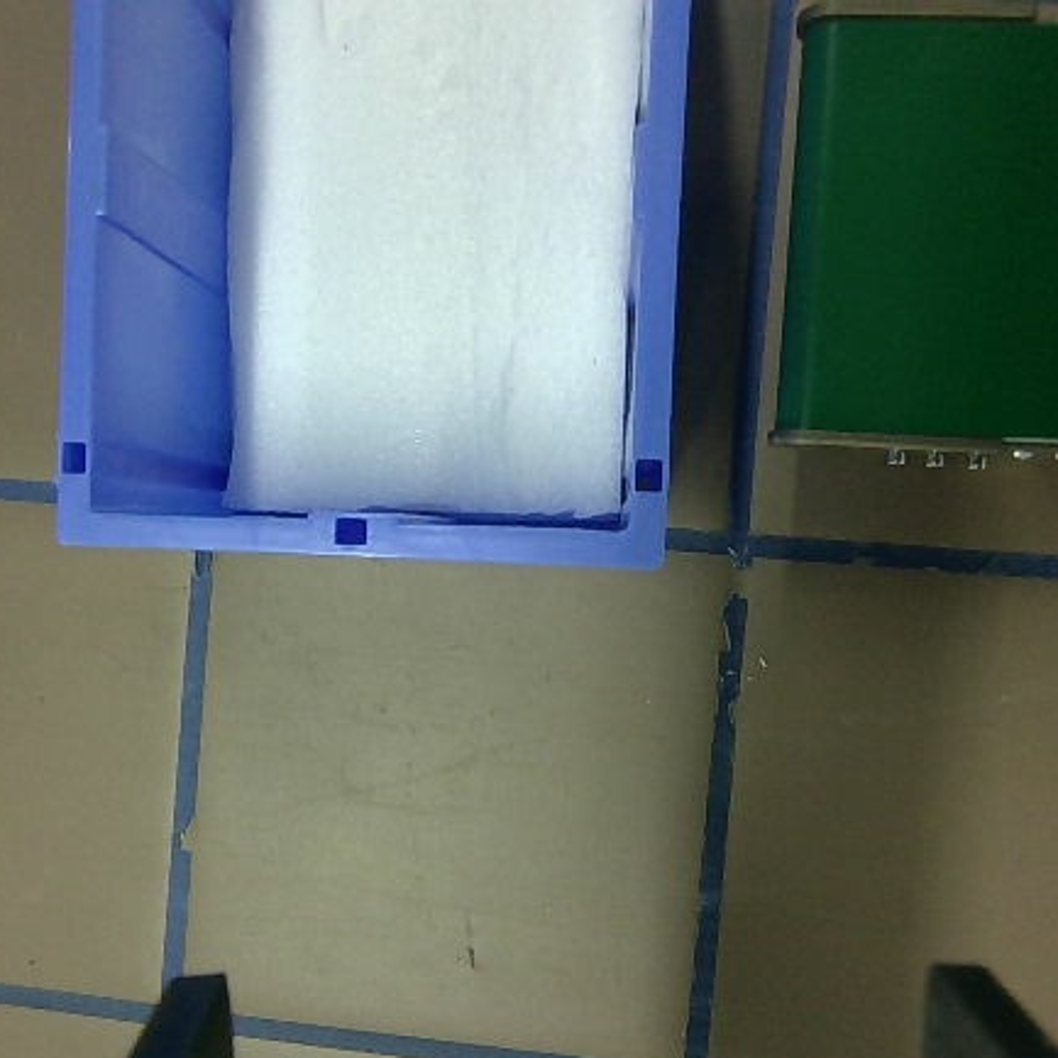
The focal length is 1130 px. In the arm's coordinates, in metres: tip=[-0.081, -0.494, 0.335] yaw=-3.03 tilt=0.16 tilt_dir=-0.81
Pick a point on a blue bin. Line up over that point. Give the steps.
Blue bin: pixel (145, 335)
Where the gripper would land: (592, 729)
Error right in the image ~ -0.157 m
Error up in the image ~ 0.156 m
Image right, in the arm's axes = (cos(yaw), sin(yaw)) = (cos(-3.03), sin(-3.03)) = (-0.994, -0.111)
Image up, in the arm's axes = (-sin(yaw), cos(yaw)) = (0.111, -0.994)
Move = error right * image right + error up * image up = -0.157 * (-0.994, -0.111) + 0.156 * (0.111, -0.994) = (0.173, -0.138) m
New position = tip + move = (-0.081, -0.494) + (0.173, -0.138) = (0.092, -0.632) m
Distance to move = sqrt(0.173**2 + (-0.138)**2) = 0.221 m
Lined up to begin with (within 0.02 m)? 0.221 >= 0.02, so no
